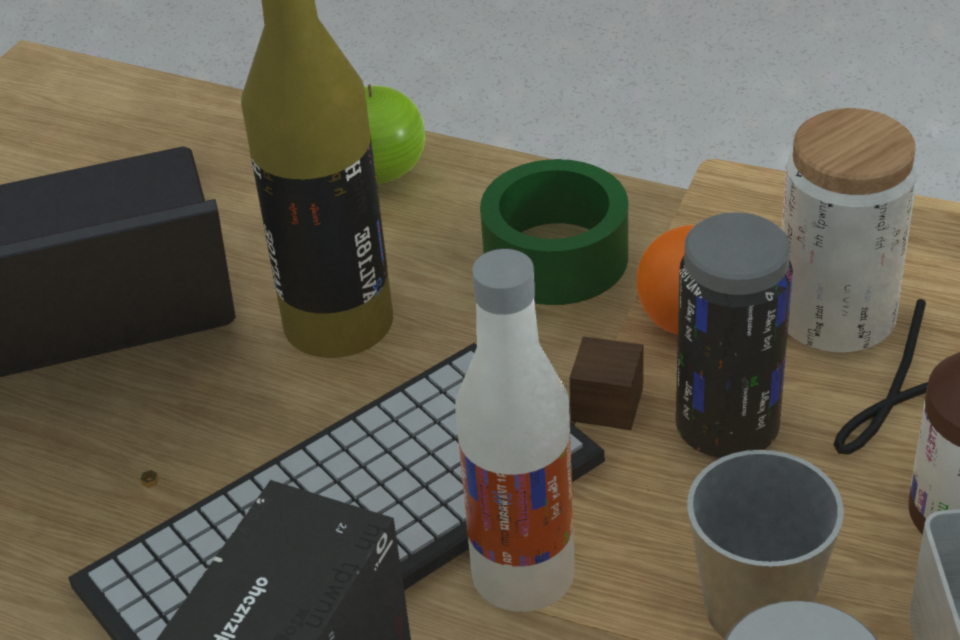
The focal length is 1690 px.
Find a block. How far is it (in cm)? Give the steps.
Position in the image: (606, 383)
Edges: (600, 425), (612, 340)
Span in pixels = √((612 - 600)² + (425 - 340)²) = 86 px
Physical span ≈ 5.4 cm
Distance from the camera = focal length × physical span / span in pixels = 1690 × 5.4 / 86 = 106.1 cm
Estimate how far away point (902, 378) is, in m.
1.071
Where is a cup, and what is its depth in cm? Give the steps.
Position in the image: (761, 526)
Edges: (695, 551), (841, 525)
Span in pixels = √((841 - 695)² + (551 - 525)²) = 148 px
Physical span ≈ 7.7 cm
Distance from the camera = focal length × physical span / span in pixels = 1690 × 7.7 / 148 = 87.9 cm
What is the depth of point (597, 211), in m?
1.192
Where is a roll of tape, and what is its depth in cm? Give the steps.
Position in the image: (562, 203)
Edges: (482, 231), (628, 231)
Span in pixels = 628 - 482 = 146 px
Physical span ≈ 9.9 cm
Distance from the camera = focal length × physical span / span in pixels = 1690 × 9.9 / 146 = 114.6 cm
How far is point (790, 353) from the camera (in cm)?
110.2
